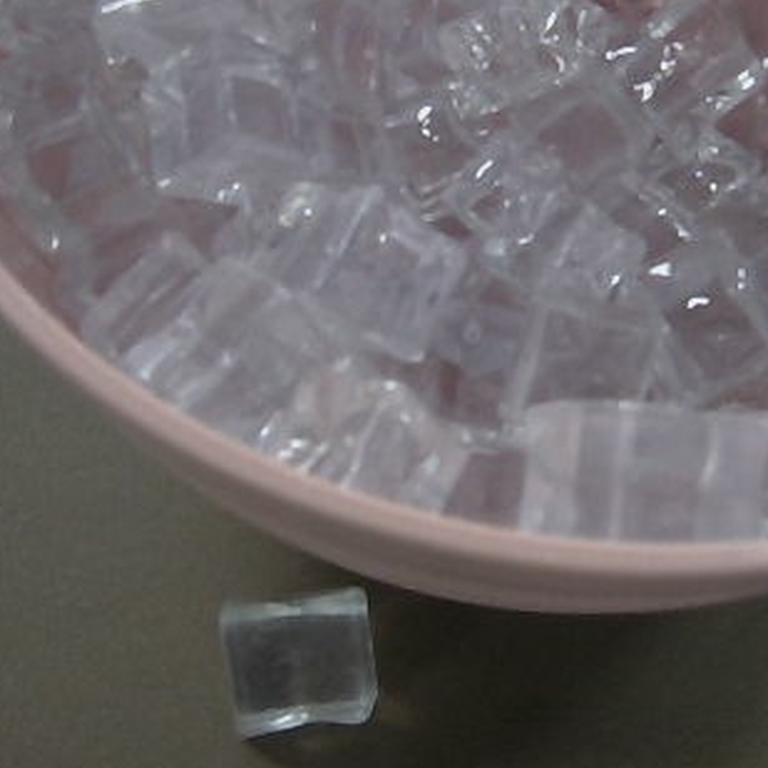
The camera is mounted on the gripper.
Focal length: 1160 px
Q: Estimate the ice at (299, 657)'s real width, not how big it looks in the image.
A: 2.5 centimetres
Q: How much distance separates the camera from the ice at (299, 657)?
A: 20.7 centimetres
